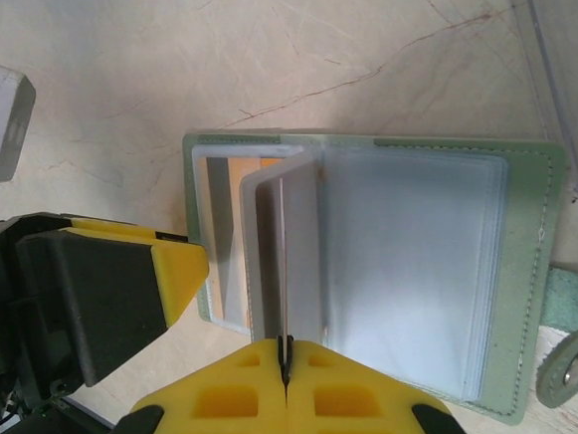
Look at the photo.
(1) Which is the far one, the point at x=76, y=134 or the point at x=291, y=77? Use a full sentence.
Solution: Of the point at x=76, y=134 and the point at x=291, y=77, the more remote from the camera is the point at x=76, y=134.
(2) Which is the far one, the point at x=249, y=85 or the point at x=442, y=282? Use a full sentence.
Solution: Of the point at x=249, y=85 and the point at x=442, y=282, the more remote from the camera is the point at x=249, y=85.
(3) How long would a straight line from the point at x=365, y=267 to the point at x=442, y=282 be (m)? A rough figure will do. Use a full sentence.
Solution: The real-world distance between the point at x=365, y=267 and the point at x=442, y=282 is approximately 0.03 m.
(4) Range to the point at x=282, y=117 (m)? A rough figure will do. Use a full sentence.
Solution: The camera sees the point at x=282, y=117 at a depth of 0.17 m.
(5) Say the depth of the point at x=519, y=428. [m] A rough figure will do. Use a full sentence.
Solution: In this image, the depth of the point at x=519, y=428 is roughly 0.15 m.
(6) So how far away from us is the point at x=365, y=267 in this picture (m)? A rough figure will do. Use a full sentence.
Solution: Seen from the camera, the point at x=365, y=267 lies at a depth of 0.16 m.
(7) Measure how far the point at x=282, y=117 and the point at x=519, y=428 are from each other. [m] A rough figure will do. Use a full sentence.
Solution: Measured in 3D, the distance from the point at x=282, y=117 to the point at x=519, y=428 is 0.15 m.
